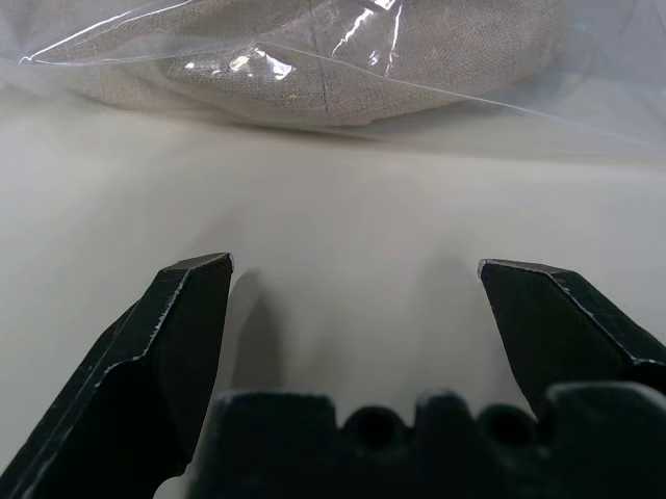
1. Depth reading at pixel (358, 329) (centimetres)? Digits only.
11
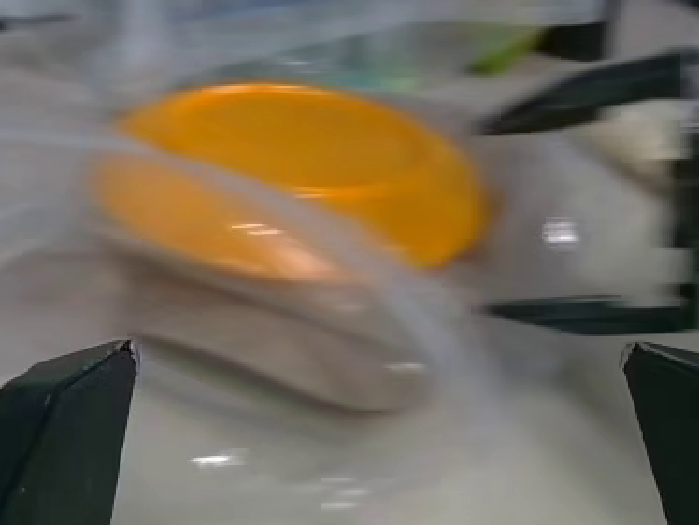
2. Depth reading at the beige cap @ (296, 355) (centimetres)? Digits only.
27
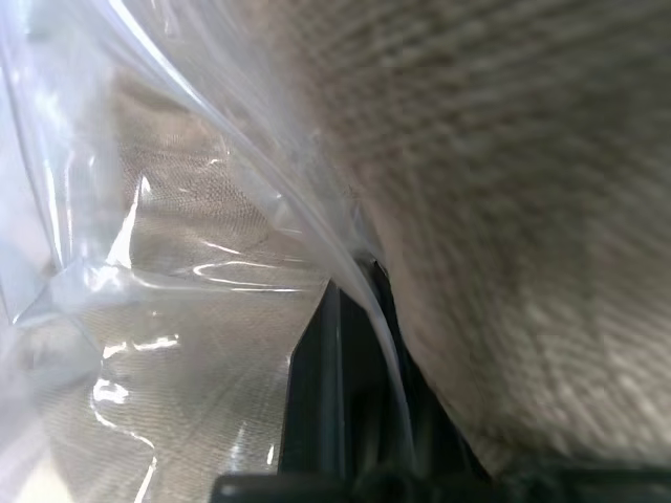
3. Depth reading at the cap @ (503, 210) (centimetres)? Digits only.
6
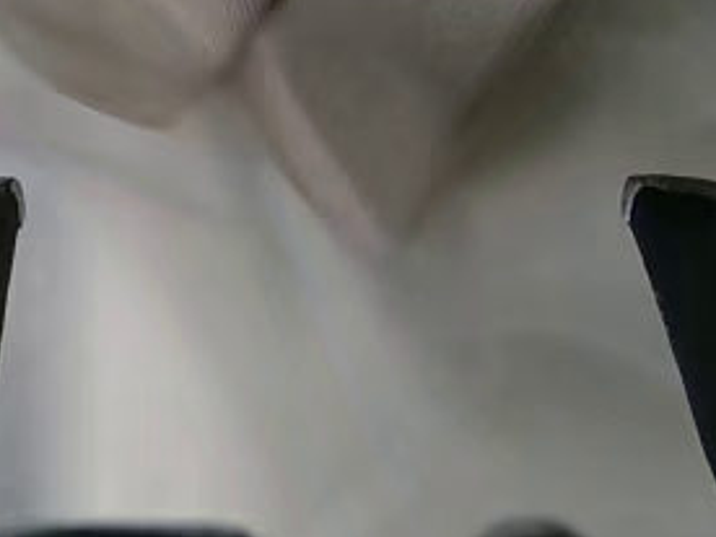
4. Depth reading at pixel (704, 361) (centimetres)? Digits only.
9
